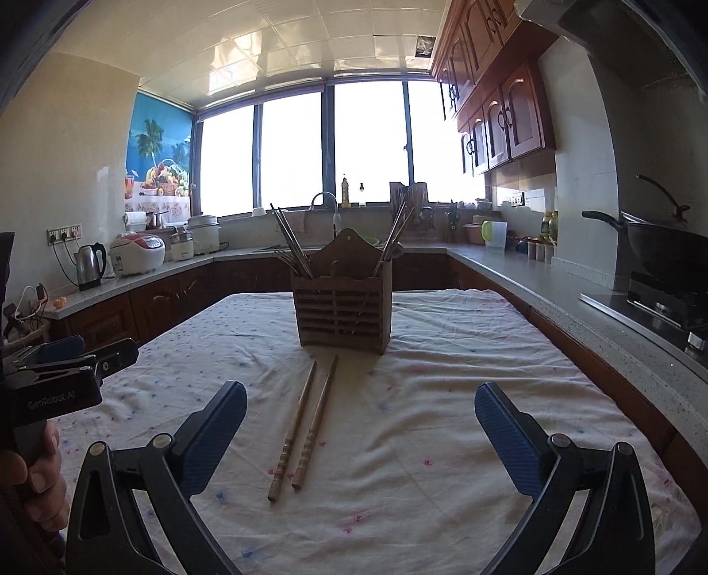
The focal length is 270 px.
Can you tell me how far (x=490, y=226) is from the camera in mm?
1213

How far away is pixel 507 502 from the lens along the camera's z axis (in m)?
0.14

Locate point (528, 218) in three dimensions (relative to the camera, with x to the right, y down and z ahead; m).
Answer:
(1.016, -0.518, 1.364)

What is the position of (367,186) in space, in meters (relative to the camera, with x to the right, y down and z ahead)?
(0.057, -0.931, 2.025)

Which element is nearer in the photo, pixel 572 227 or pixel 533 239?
pixel 572 227

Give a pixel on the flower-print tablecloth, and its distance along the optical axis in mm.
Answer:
[442, 398], 289 mm

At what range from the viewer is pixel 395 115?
1.85 meters

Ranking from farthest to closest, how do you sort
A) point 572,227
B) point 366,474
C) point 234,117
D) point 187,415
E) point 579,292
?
point 234,117, point 572,227, point 579,292, point 187,415, point 366,474

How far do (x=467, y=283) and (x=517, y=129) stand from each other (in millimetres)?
762

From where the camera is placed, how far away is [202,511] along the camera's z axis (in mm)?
138

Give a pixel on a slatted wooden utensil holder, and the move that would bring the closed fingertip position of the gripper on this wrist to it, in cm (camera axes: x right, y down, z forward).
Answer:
[343, 316], offset (-2.6, -1.7, 27.9)

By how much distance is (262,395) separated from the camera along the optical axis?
1.001 feet

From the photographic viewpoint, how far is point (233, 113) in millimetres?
1912

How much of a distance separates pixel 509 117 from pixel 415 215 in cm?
90.9

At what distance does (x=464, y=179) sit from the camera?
6.019ft

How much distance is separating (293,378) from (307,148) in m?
2.20

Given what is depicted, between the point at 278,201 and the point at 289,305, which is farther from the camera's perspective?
the point at 278,201

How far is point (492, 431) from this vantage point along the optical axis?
8.8 centimetres

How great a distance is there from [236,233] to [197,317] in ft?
5.67
